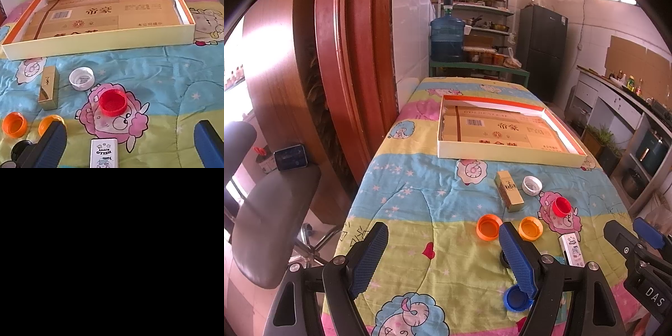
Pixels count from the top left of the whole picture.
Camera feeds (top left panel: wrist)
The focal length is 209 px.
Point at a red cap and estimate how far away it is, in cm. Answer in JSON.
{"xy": [112, 102], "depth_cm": 22.9}
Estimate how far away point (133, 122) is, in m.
0.211
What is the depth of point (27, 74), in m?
0.279
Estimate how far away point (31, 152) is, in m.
0.080
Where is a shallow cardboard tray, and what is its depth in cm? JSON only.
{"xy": [96, 47], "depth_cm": 29.5}
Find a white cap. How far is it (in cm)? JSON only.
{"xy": [82, 79], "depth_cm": 25.9}
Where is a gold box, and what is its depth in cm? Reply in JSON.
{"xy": [49, 88], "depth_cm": 23.5}
